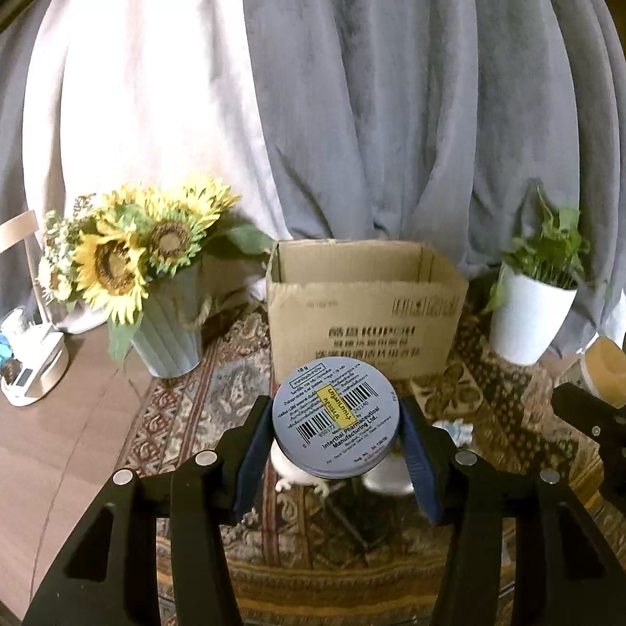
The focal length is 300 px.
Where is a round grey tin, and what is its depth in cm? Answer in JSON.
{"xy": [335, 417], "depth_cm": 10.0}
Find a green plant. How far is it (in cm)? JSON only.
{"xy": [531, 313], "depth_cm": 36.7}
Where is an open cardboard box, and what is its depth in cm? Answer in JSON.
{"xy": [363, 308], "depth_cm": 31.7}
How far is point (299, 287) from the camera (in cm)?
29.6
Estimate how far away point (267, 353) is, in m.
0.433
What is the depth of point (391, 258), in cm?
43.9
